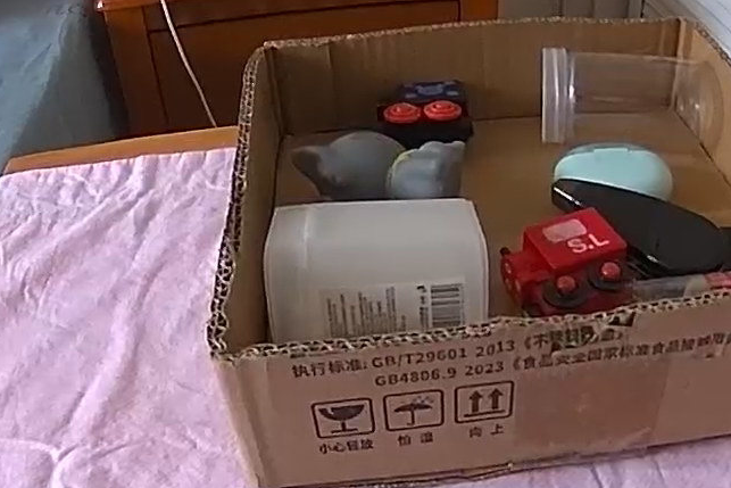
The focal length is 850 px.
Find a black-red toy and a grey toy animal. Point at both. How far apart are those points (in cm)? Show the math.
Black-red toy: pixel (423, 115), depth ~ 42.8 cm
Grey toy animal: pixel (383, 166), depth ~ 37.7 cm
Offset in the image plane ~ 4.4 cm
Depth offset = 42.8 - 37.7 = 5.1 cm
Total distance = sqrt(offset in the image plane**2 + depth offset**2) = sqrt(4.4**2 + 5.1**2) = 6.7 cm
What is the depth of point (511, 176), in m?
0.432
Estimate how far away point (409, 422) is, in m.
0.287
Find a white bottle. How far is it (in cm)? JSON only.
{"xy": [378, 269], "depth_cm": 30.7}
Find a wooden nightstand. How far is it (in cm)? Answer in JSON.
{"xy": [304, 7], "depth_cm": 93.1}
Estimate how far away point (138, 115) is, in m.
1.009
